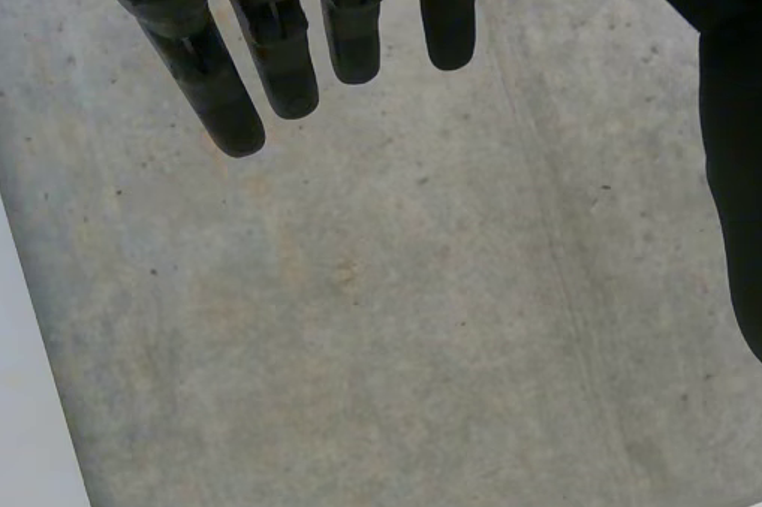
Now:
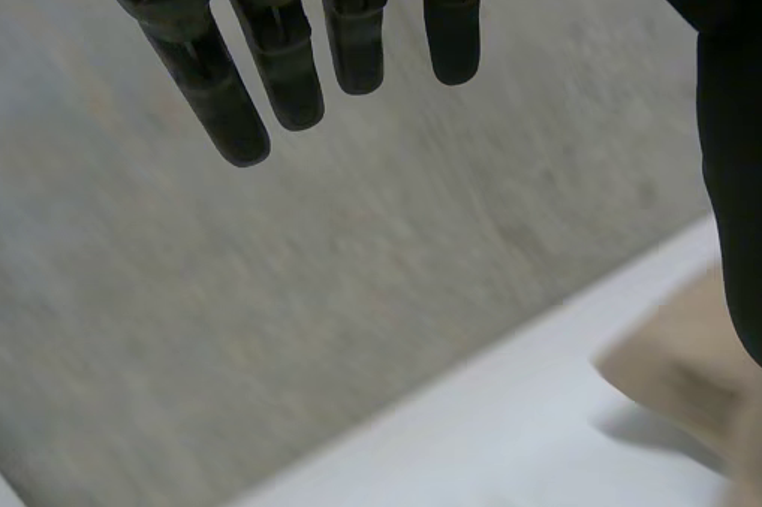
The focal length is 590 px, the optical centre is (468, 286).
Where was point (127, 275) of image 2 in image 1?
[275, 428]
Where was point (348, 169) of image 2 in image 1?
[494, 364]
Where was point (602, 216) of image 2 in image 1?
[732, 449]
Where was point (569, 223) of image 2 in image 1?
[697, 451]
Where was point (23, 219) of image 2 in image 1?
[203, 361]
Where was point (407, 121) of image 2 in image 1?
[558, 328]
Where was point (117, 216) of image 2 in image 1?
[281, 372]
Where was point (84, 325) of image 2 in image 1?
[226, 466]
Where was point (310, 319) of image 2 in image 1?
[428, 501]
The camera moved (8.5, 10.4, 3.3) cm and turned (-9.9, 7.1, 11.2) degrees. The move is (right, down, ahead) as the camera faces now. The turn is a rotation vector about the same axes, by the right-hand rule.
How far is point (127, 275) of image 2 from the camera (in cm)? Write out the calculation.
In image 1: (275, 428)
Lens distortion: small
With the camera's turn undone = (275, 428) rotated by (9.9, -7.1, -11.2) degrees = (221, 370)
Parallax in y = 370 - 275 = 95 px
Pixels from centre = 370 - 286 = 84 px
Depth = (focal length · move down - pixels from centre · move ahead) / parallax = (590 · 10.4 - 84 · 3.3) / 95 = (6136 - 277.2) / 95 = 5858.8 / 95 = 61.7 cm
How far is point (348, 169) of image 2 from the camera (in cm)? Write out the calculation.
In image 1: (494, 364)
Lens distortion: small
With the camera's turn undone = (494, 364) rotated by (9.9, -7.1, -11.2) degrees = (426, 263)
Parallax in y = 263 - 169 = 94 px
Pixels from centre = 263 - 286 = -23 px
Depth = (focal length · move down - pixels from centre · move ahead) / parallax = (590 · 10.4 - (-23) · 3.3) / 94 = (6136 - (-75.9)) / 94 = 6211.9 / 94 = 66.1 cm
